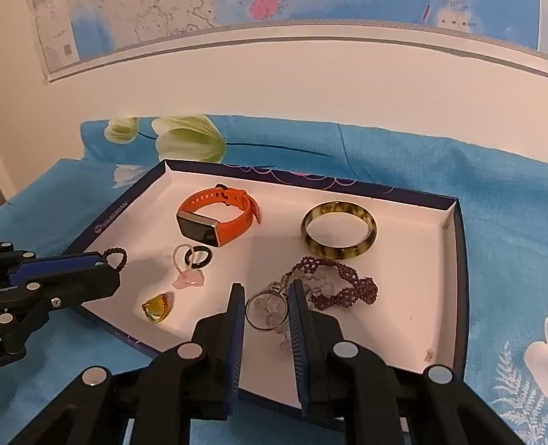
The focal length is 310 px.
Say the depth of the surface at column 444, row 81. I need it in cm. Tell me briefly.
24 cm, roughly.
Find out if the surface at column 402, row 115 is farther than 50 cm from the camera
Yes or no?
no
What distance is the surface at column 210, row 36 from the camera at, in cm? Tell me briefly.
31 cm from the camera.
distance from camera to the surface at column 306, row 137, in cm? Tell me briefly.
Estimated at 32 cm.
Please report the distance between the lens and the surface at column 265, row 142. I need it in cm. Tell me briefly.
Roughly 34 cm.
